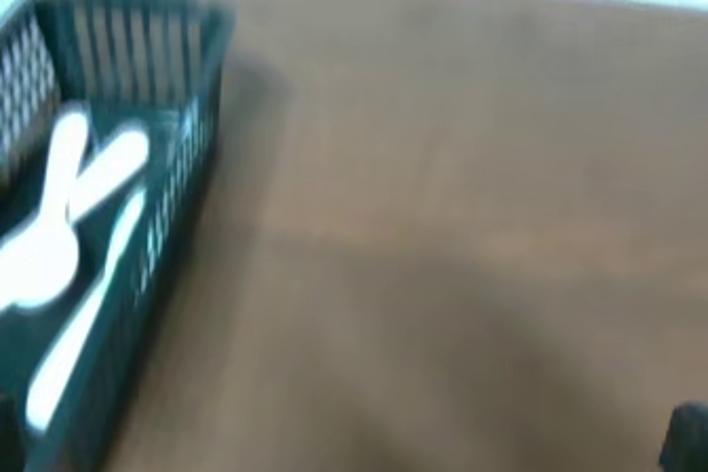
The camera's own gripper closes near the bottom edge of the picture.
If the end effector travels 0.54 m straight along where it's pointed, does it stop short of the black basket at (138,41)? Return a boolean.
False

Where does the black basket at (138,41) sit, left or right, with respect to the gripper?
I'm going with left.

